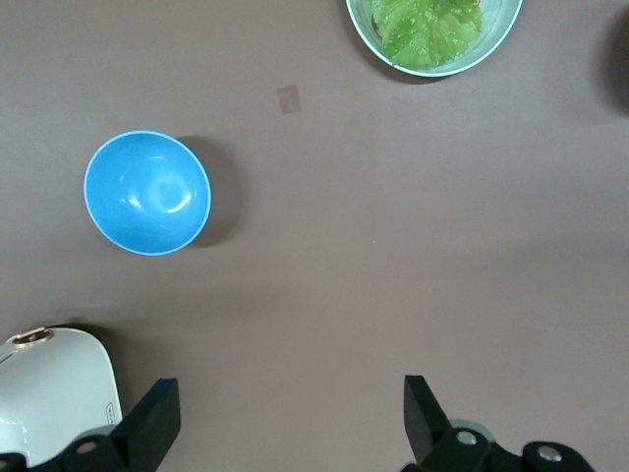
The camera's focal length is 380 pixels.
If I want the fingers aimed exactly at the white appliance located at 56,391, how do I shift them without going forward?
258mm to the left, 113mm down

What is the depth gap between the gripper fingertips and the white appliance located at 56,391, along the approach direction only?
About 214mm

